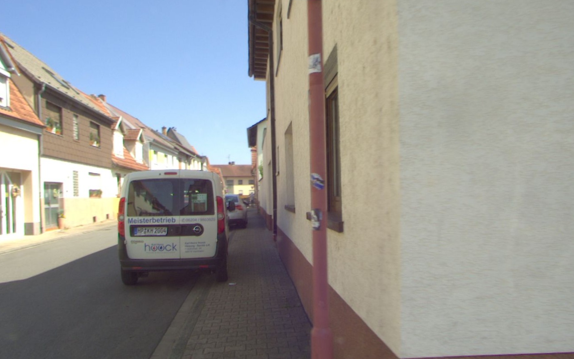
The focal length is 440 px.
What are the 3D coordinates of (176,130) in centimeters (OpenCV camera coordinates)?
(-1684, -720, 6658)

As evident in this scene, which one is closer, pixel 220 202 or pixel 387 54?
pixel 387 54

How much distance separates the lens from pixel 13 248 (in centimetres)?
1295

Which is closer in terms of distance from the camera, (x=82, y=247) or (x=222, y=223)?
(x=222, y=223)

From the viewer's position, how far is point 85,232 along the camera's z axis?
18606 mm

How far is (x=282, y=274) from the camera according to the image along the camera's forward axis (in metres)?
7.72

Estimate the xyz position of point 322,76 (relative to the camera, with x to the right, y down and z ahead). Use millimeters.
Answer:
(175, -494, 2232)

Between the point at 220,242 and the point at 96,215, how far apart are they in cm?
1965

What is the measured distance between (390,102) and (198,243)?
16.8ft

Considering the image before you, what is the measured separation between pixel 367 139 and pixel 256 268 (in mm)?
6189

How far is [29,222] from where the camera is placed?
1686 cm

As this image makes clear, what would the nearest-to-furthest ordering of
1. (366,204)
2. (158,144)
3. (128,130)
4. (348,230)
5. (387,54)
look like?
(387,54)
(366,204)
(348,230)
(128,130)
(158,144)

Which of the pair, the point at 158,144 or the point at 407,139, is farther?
the point at 158,144

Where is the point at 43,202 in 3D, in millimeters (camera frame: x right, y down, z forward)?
(-10131, 916, 17821)

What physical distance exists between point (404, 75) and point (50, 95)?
19958mm

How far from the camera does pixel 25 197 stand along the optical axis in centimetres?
1685

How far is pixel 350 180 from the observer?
3.07 metres

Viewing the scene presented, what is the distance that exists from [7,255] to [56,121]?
9.81m

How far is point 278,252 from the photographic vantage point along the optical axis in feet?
34.3

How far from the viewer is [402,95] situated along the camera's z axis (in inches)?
83.3

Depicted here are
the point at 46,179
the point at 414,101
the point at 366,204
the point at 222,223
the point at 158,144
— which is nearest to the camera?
the point at 414,101

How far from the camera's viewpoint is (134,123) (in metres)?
40.2

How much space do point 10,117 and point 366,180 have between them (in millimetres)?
16077
